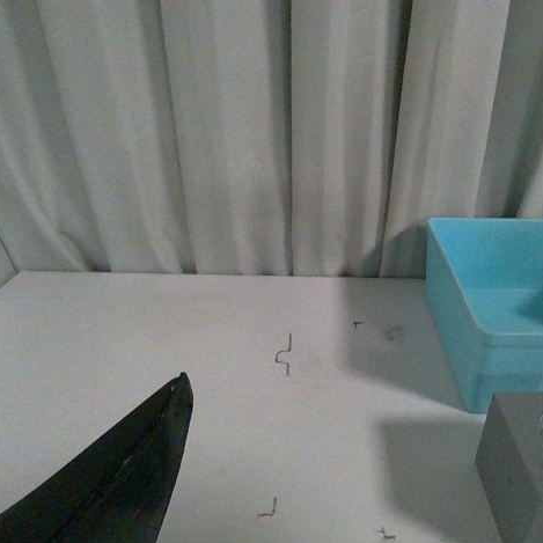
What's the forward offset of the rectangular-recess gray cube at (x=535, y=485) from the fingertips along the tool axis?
0.100 m
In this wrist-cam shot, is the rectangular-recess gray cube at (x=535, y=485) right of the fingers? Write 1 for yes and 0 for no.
1
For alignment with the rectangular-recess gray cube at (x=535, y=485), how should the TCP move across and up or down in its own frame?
right: 0.115 m, then down: 0.173 m
